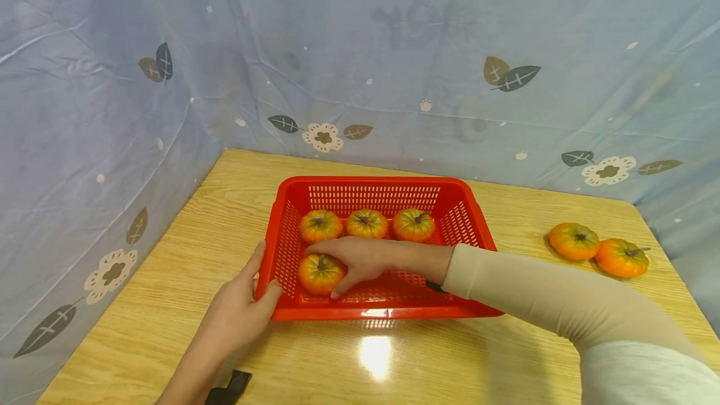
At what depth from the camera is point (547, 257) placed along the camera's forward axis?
20.38 inches

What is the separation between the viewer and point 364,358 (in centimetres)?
39.2

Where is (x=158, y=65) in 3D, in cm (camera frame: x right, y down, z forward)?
(-32.1, -24.4, 41.9)

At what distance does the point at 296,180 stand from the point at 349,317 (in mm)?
272

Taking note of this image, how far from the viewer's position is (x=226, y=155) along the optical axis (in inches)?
25.83

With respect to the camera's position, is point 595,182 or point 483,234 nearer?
point 483,234

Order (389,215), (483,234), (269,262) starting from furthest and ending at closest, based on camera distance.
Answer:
(389,215), (483,234), (269,262)

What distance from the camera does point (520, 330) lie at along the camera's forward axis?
0.428 meters

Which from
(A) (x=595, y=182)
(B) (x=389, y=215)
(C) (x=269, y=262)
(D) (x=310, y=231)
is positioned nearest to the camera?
(C) (x=269, y=262)

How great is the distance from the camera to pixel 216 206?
552mm

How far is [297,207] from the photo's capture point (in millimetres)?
489

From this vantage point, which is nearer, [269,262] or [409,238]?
[269,262]

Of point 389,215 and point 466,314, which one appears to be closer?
point 466,314

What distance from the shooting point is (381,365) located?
1.276 feet

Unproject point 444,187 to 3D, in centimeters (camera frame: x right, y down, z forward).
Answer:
(16.2, -3.3, 49.7)

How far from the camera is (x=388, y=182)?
0.504 m

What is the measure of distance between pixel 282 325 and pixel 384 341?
0.537 feet

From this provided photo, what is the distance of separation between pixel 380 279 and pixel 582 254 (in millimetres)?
377

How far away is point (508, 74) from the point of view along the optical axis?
1.414 ft

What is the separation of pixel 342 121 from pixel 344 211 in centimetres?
21.0

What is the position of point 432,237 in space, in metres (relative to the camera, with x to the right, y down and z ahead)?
(0.147, 0.075, 0.522)

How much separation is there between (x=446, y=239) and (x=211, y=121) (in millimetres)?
564

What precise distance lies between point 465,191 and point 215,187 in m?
0.526
